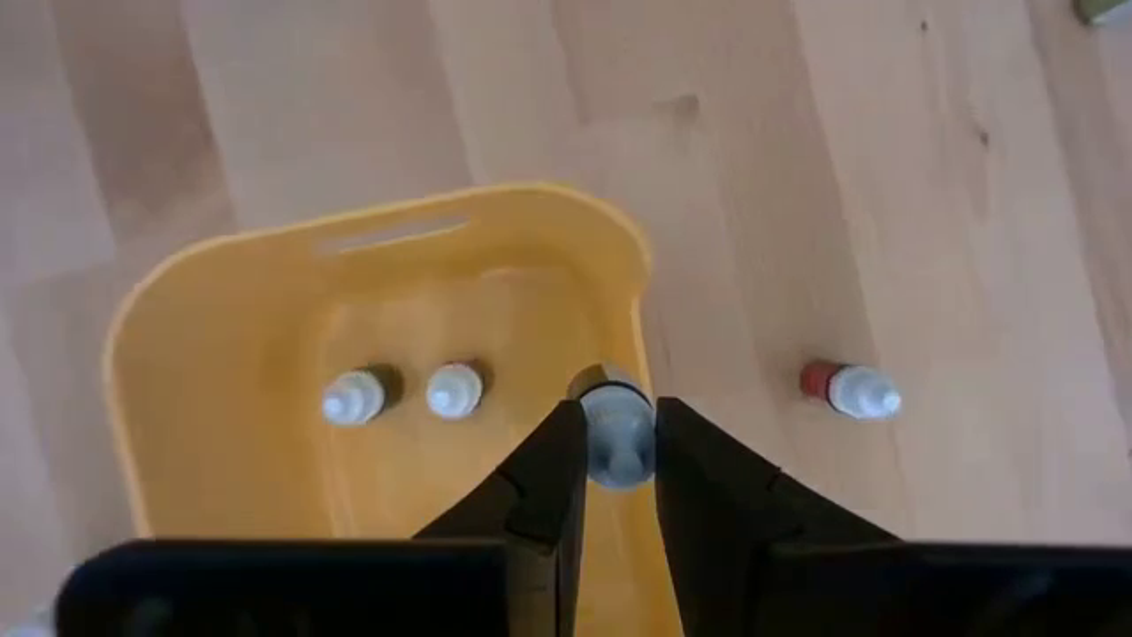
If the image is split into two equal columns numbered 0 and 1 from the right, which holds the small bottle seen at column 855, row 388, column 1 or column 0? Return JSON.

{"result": "column 0"}

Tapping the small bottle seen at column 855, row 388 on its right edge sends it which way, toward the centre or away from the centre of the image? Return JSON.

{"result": "toward the centre"}

